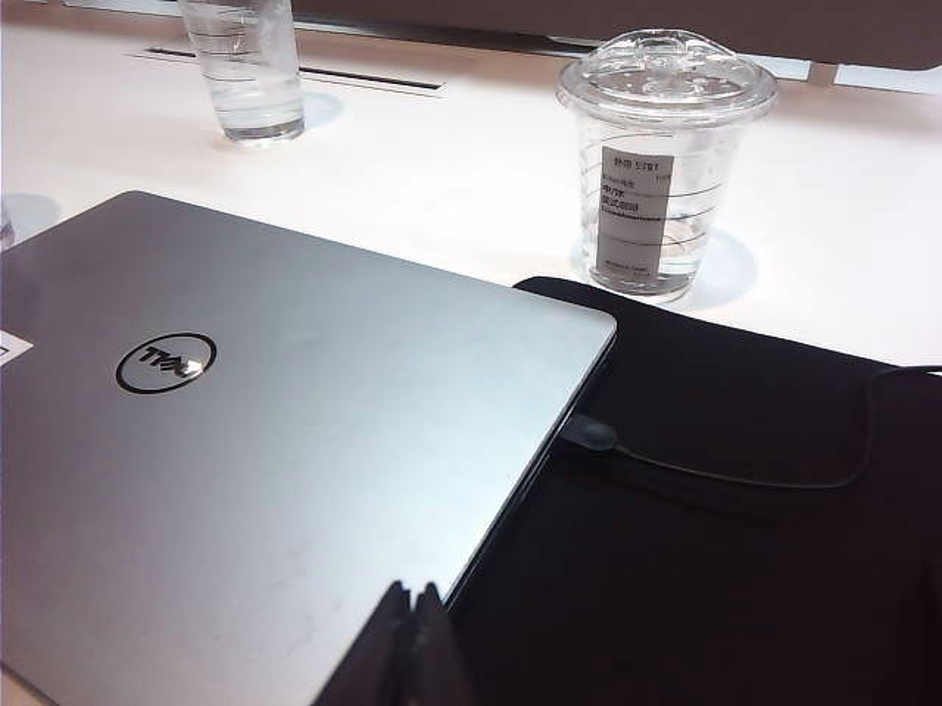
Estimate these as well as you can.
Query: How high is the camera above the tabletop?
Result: 203 millimetres
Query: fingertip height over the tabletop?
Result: 114 millimetres
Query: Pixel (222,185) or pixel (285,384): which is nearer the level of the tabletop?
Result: Pixel (222,185)
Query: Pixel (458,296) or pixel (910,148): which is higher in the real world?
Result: Pixel (458,296)
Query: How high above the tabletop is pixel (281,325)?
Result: 25 millimetres
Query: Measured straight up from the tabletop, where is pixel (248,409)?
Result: 25 millimetres
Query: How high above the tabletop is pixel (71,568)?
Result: 24 millimetres
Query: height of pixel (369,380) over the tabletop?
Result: 25 millimetres
